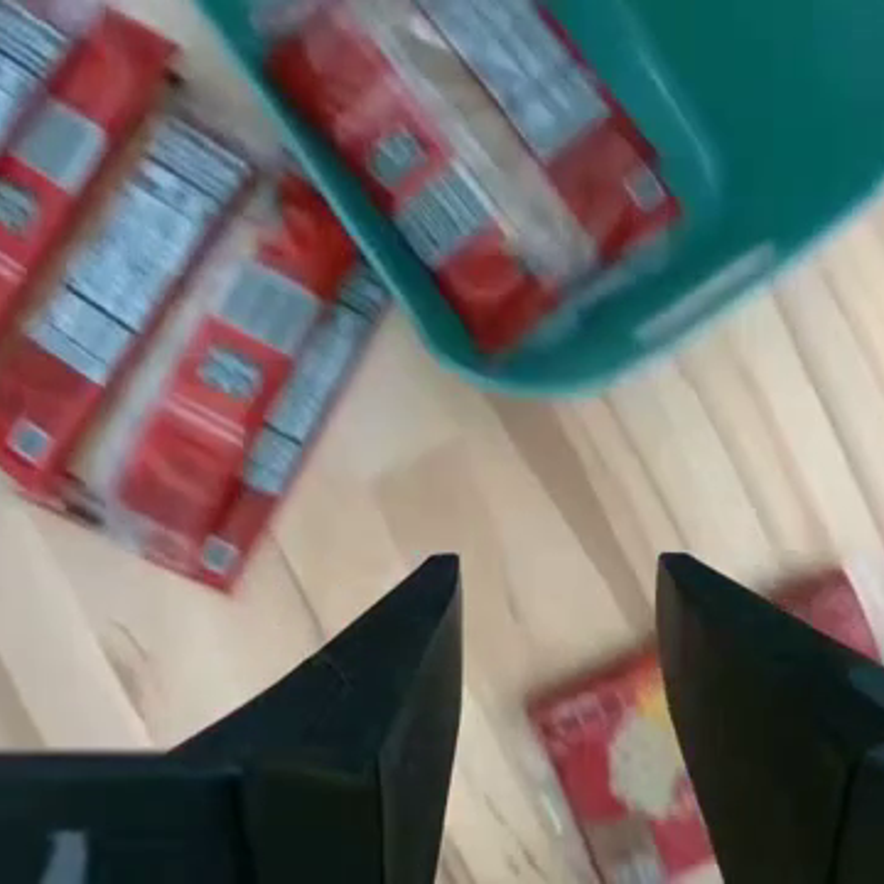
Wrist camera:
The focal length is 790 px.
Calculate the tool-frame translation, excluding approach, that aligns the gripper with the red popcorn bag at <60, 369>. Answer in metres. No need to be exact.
Left: 0.18 metres, down: 0.03 metres.
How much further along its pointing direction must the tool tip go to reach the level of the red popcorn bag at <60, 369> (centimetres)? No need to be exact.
21 centimetres.
